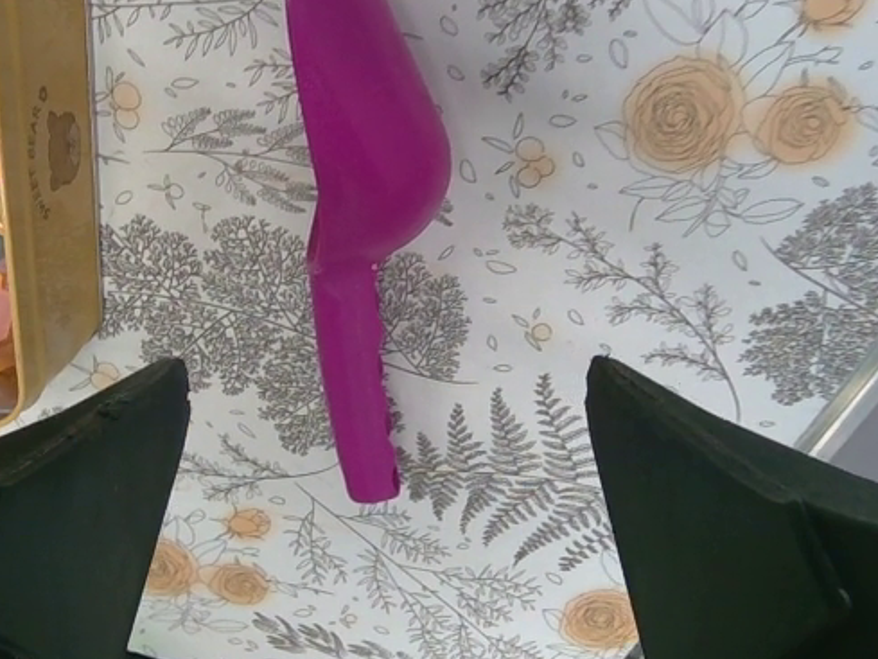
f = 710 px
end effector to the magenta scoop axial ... 0.074 m.
